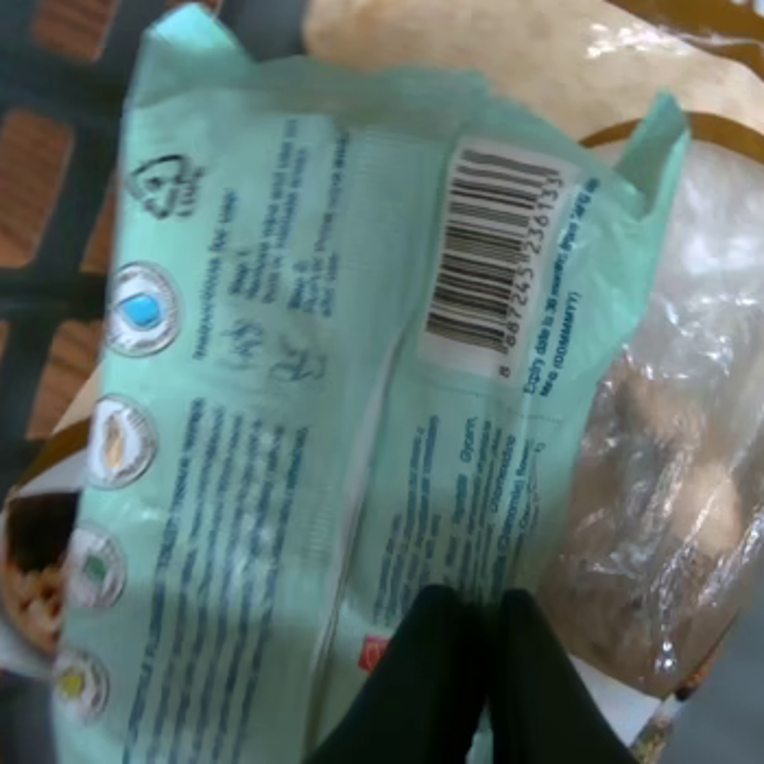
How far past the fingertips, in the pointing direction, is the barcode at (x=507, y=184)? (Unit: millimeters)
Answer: Around 18 mm to go.
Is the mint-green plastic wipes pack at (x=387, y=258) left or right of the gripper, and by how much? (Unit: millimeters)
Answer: That's 10 mm to the left.
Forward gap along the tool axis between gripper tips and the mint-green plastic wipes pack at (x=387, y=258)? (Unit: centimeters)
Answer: Something like 1.8 cm.
